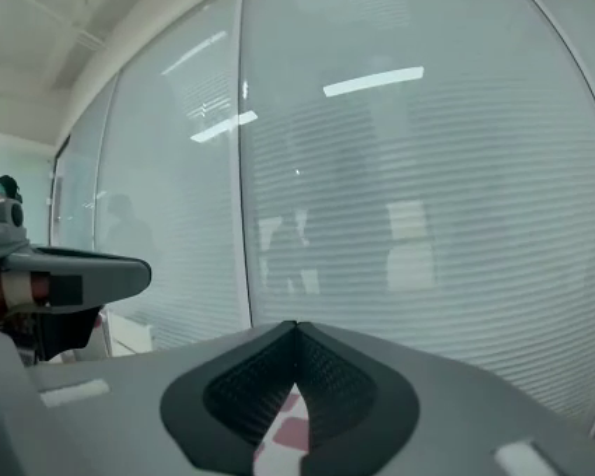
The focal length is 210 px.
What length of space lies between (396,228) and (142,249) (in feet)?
2.945

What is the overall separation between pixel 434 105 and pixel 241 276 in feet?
2.082

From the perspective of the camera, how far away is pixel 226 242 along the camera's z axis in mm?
587

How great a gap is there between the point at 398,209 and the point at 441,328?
27.9 centimetres

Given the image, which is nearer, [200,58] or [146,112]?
[200,58]

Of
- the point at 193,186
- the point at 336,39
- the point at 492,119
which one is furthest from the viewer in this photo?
the point at 193,186

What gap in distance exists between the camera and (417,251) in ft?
1.345

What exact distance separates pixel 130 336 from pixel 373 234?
83.9 cm

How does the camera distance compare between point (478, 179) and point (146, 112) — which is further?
point (146, 112)

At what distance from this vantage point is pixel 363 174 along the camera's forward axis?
1.476 feet

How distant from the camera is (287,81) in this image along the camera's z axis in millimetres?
511

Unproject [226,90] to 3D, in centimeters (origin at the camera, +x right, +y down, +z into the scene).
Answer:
(-23.9, -48.1, 58.4)

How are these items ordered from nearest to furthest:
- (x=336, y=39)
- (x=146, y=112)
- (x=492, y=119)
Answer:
(x=492, y=119), (x=336, y=39), (x=146, y=112)

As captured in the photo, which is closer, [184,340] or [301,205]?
[301,205]

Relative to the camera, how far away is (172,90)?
0.691 meters

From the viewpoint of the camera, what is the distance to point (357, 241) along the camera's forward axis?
1.506 feet

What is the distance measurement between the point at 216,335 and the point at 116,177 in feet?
2.963

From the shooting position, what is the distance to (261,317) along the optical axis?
55.2 cm

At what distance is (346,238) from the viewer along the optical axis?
1.537 feet

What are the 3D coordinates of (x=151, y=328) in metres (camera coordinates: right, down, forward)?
(-0.442, 0.280, 0.554)

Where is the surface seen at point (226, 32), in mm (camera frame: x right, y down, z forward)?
(-288, -792, 592)

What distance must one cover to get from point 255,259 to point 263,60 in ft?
2.018

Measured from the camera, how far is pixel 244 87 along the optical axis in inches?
22.15
